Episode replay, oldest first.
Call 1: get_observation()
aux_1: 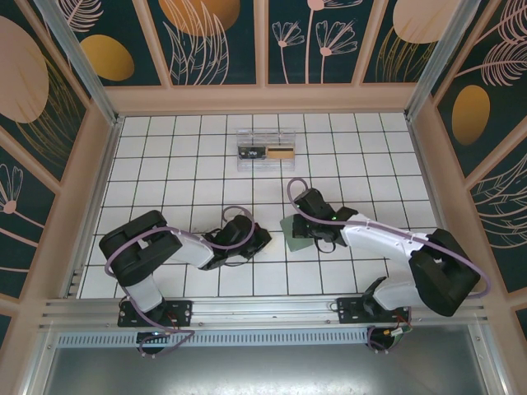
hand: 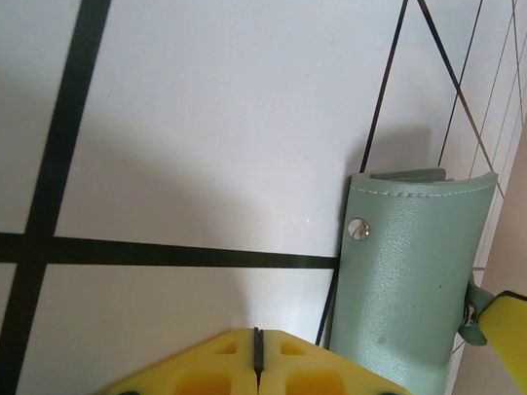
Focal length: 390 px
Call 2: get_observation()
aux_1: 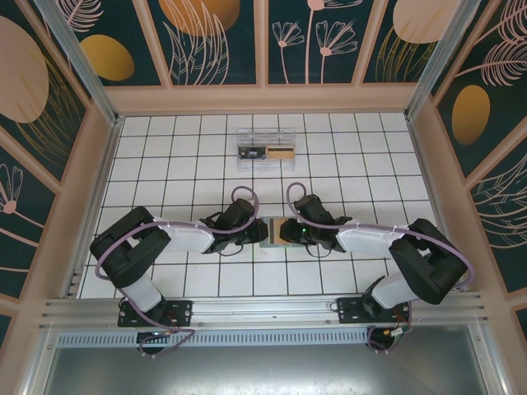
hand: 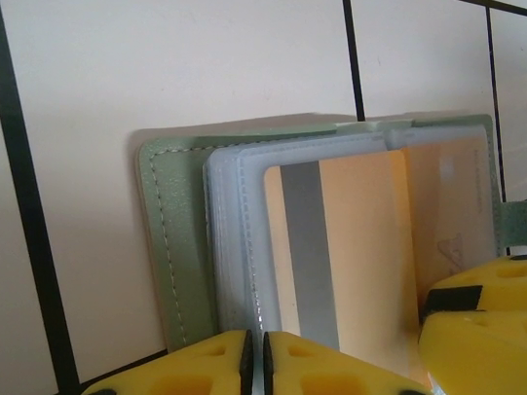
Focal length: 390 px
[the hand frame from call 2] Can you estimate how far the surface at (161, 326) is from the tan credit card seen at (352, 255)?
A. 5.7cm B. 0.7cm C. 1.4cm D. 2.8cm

A

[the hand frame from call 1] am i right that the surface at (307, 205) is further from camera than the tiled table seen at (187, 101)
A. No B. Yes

B

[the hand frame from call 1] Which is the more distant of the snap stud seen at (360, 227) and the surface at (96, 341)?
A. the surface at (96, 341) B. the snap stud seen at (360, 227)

B

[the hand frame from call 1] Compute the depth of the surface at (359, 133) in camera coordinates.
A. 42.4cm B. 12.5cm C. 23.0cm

B

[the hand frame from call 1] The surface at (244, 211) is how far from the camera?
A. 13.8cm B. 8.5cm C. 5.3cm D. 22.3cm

B

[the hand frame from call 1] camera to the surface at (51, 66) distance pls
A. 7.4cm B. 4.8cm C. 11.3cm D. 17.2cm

B

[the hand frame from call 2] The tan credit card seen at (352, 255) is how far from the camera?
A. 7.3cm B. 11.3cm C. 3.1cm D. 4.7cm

B

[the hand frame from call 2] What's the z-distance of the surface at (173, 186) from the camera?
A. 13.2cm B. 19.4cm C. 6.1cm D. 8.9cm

D

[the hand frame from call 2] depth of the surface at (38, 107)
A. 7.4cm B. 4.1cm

A

